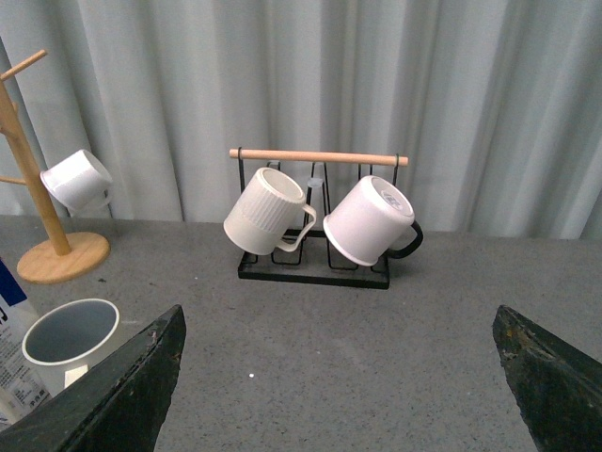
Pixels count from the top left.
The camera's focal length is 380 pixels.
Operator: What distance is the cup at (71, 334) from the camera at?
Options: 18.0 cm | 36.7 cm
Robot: 36.7 cm
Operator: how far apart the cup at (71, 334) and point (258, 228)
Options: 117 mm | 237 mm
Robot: 237 mm
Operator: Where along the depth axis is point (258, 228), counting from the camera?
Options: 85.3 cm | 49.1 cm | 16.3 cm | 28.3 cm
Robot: 49.1 cm
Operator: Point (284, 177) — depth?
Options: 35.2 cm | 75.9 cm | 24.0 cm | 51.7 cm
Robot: 51.7 cm
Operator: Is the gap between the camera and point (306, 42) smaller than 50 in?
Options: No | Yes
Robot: Yes
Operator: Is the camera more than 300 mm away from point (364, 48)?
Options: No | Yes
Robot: Yes
